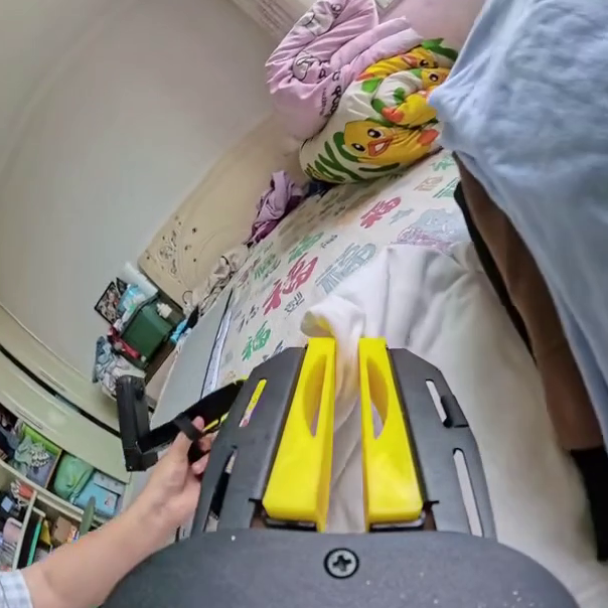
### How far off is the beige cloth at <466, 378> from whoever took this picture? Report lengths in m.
0.233 meters from the camera.

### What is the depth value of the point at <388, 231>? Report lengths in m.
I'd say 0.615 meters.

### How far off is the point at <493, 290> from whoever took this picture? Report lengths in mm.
I'd estimate 270 millimeters.

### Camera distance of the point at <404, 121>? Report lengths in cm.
The depth is 73.7 centimeters.

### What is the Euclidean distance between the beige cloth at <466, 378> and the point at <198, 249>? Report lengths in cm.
About 233.4 centimeters, straight-line.

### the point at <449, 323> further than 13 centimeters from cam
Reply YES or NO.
YES

